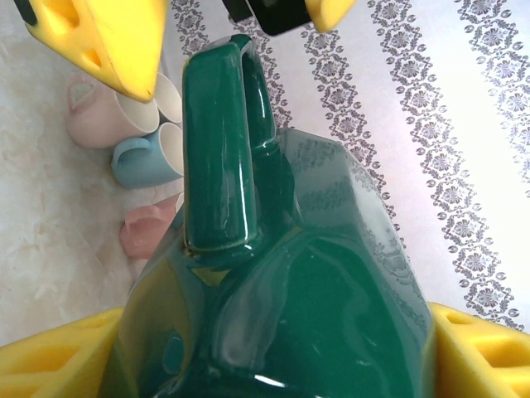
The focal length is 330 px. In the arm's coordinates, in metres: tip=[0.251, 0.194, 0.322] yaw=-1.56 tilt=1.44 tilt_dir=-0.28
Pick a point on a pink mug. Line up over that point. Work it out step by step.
Pink mug: at (147, 223)
Going straight down, the gripper lands: left of the image
Gap right in the image ≈ 0.142 m
Gap up in the image ≈ 0.246 m
Image right, in the arm's axes = (cos(yaw), sin(yaw)) = (cos(-1.56), sin(-1.56)) = (0.011, -1.000)
Image up, in the arm's axes = (-sin(yaw), cos(yaw)) = (1.000, 0.011)
Move = gap right × image right + gap up × image up = 0.142 × (0.011, -1.000) + 0.246 × (1.000, 0.011) = (0.248, -0.139) m
New position = tip + move = (0.251, 0.194) + (0.248, -0.139) = (0.499, 0.055) m
Length of the move = √(0.248² + (-0.139)²) = 0.284 m
Lined up already (within 0.02 m)? 0.284 ≥ 0.02, so no
